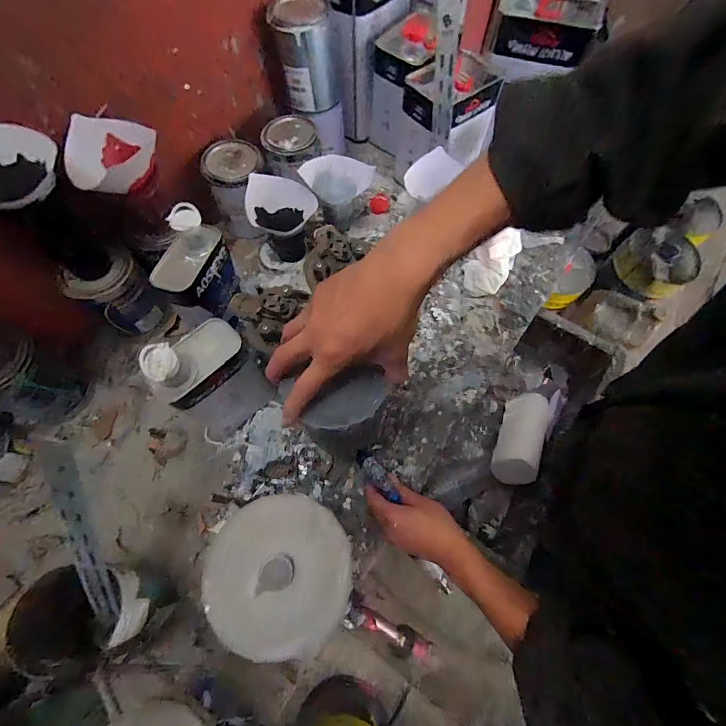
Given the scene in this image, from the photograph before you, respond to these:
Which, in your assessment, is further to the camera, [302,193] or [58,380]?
[302,193]

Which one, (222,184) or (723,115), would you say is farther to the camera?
(222,184)

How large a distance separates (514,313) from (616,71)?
0.46m

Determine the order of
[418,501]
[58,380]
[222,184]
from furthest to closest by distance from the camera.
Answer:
[222,184] → [58,380] → [418,501]

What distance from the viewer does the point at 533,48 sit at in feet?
2.15

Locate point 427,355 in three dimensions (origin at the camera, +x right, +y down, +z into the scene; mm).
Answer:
(110, -12, 639)

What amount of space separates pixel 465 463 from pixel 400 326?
53.0 cm

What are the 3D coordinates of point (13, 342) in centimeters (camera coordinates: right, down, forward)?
(-49.7, -2.9, 54.1)

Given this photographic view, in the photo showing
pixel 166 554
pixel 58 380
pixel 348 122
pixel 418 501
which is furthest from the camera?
pixel 348 122

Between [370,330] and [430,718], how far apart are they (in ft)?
4.48

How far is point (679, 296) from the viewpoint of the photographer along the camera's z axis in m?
1.28

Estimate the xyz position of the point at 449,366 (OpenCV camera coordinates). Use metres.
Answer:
(0.148, 0.007, 0.635)

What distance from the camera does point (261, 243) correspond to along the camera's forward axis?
0.74m

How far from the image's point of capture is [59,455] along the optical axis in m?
0.56

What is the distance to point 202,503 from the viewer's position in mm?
558

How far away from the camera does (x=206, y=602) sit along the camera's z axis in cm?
24.4

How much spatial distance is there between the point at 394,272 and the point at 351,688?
117.0 centimetres

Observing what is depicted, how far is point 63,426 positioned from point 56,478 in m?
0.08

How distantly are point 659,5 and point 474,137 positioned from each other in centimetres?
51.6

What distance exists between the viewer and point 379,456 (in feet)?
1.88

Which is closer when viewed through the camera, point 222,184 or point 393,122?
point 222,184

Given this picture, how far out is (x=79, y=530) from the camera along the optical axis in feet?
1.70

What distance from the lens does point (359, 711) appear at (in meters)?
0.94
